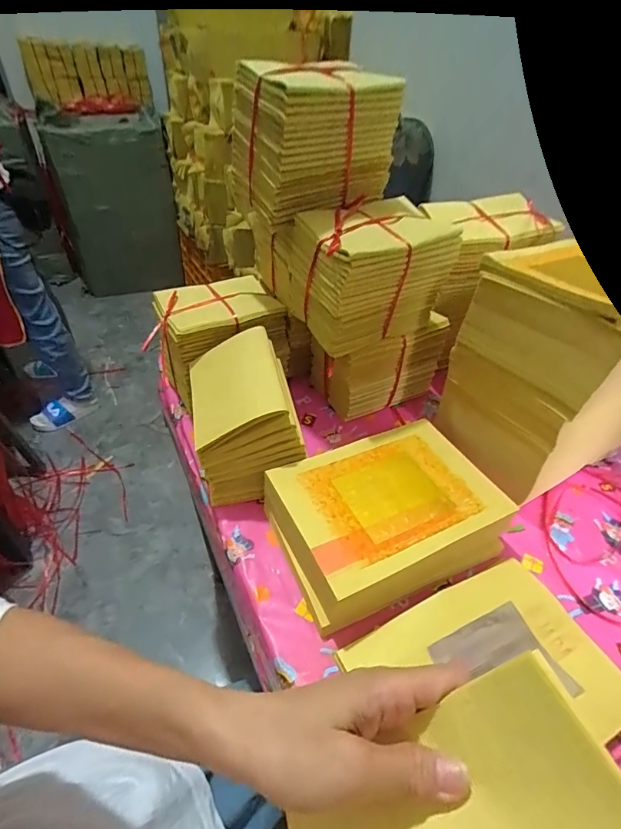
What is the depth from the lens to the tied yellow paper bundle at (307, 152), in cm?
50.5
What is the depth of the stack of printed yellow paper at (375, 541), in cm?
48.4
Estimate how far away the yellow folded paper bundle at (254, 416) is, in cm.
54.1
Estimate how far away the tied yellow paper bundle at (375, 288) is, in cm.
54.5
